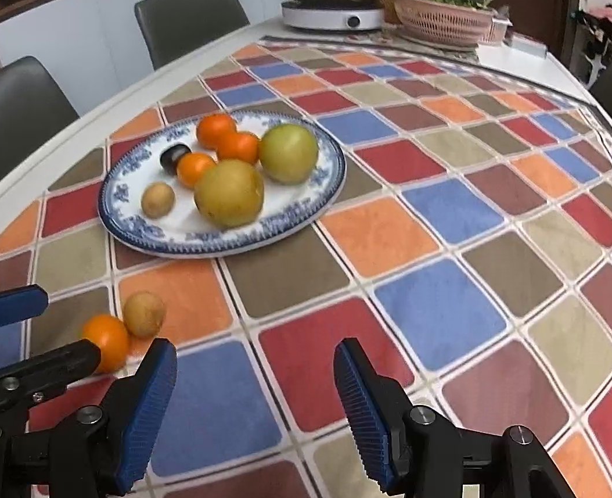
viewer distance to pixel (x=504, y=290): 22.0 centimeters
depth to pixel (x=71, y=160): 35.4 centimeters
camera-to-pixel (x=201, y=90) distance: 46.9 centimeters
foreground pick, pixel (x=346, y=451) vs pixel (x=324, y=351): pixel (x=346, y=451)
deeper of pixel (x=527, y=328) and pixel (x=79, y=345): pixel (x=527, y=328)
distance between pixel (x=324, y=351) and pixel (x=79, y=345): 12.7 centimeters
